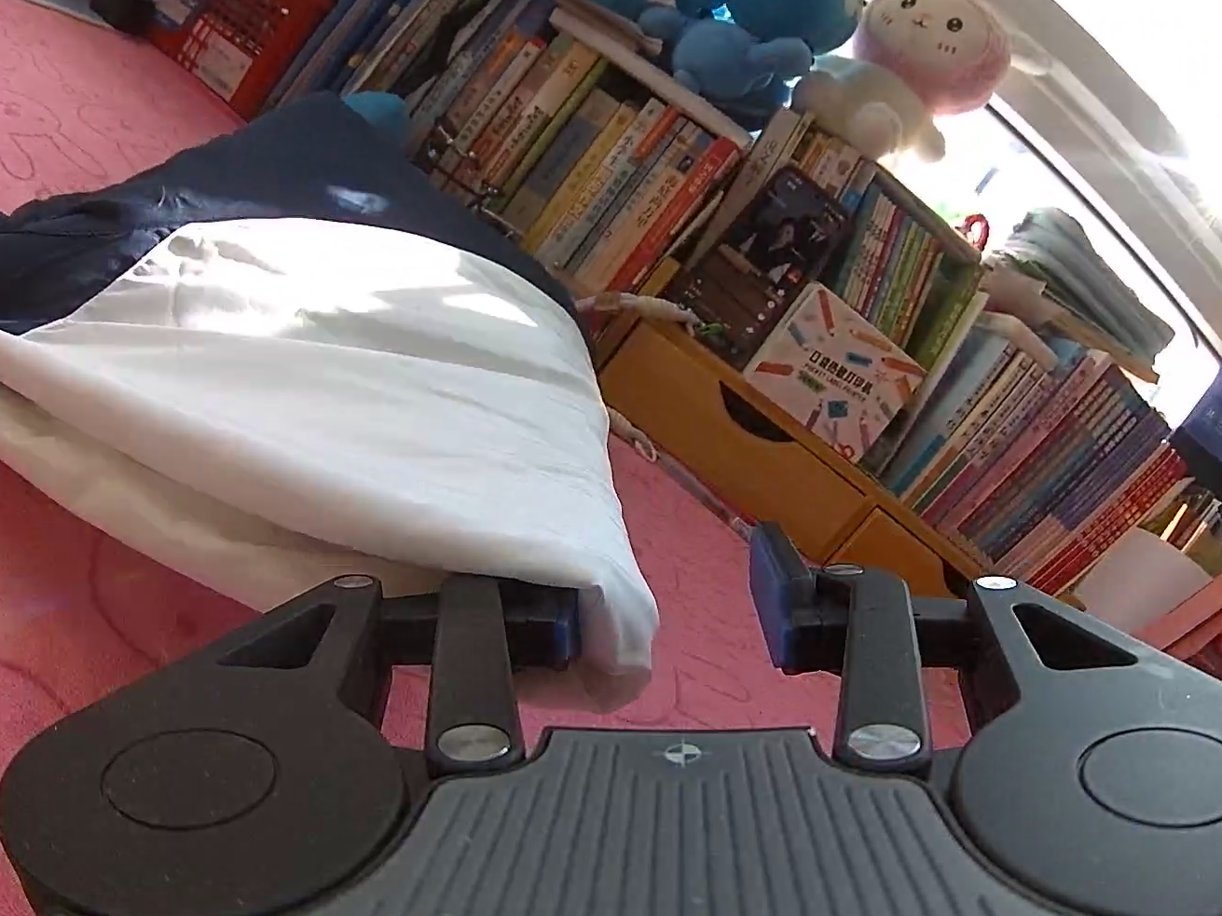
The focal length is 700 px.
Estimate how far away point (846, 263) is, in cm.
59.6
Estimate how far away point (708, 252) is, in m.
0.566
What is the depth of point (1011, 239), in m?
0.637
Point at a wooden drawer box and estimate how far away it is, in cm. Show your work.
Pixel: (668, 389)
Edges: (622, 348), (845, 530)
Size in the image = sqrt((845 - 622)^2 + (530 - 348)^2) = 288 px
Physical size ≈ 23.1 cm
Distance = focal length * physical size / size in the image = 700 * 23.1 / 288 = 56.1 cm
